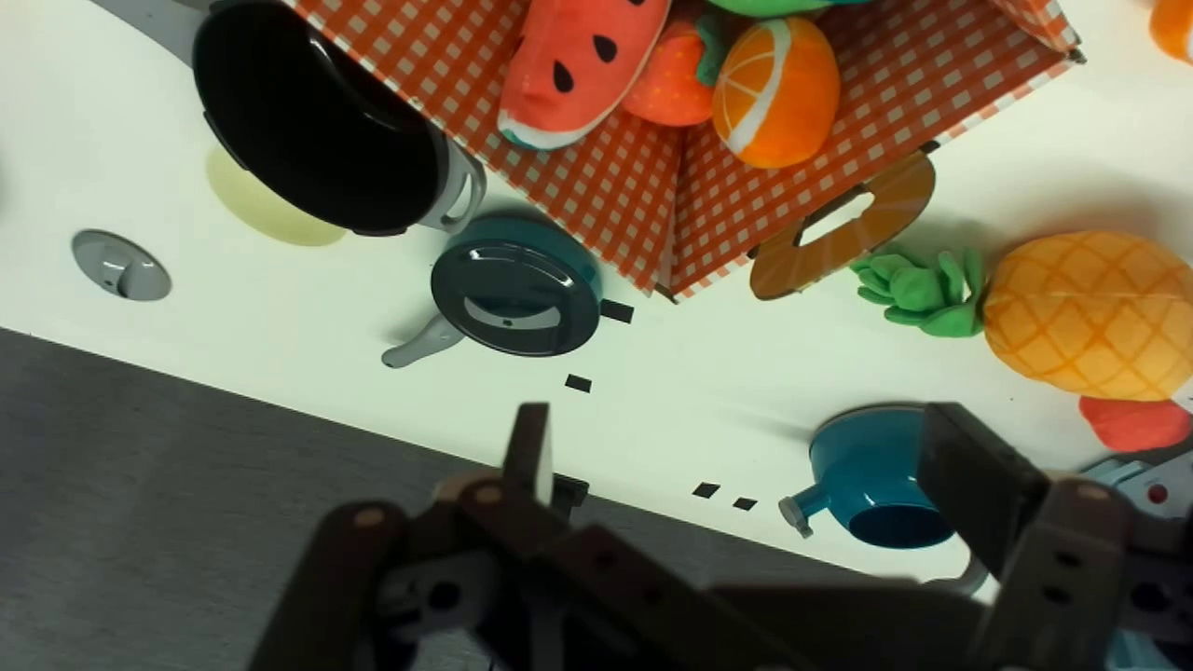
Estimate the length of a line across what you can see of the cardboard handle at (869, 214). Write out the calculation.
True size: about 7.6 cm
Opposite edges: (750, 284), (934, 177)
Size in the image = sqrt((934 - 750)^2 + (284 - 177)^2) = 213 px
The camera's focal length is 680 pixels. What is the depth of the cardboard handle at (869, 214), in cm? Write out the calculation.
Distance = focal length * true size / size in the image = 680 * 7.6 / 213 = 24.3 cm
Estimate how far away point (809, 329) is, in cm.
45.8
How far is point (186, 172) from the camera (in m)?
0.445
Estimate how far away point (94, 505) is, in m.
0.981
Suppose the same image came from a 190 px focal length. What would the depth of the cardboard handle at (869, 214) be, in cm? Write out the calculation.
Distance = focal length * true size / size in the image = 190 * 7.6 / 213 = 6.8 cm
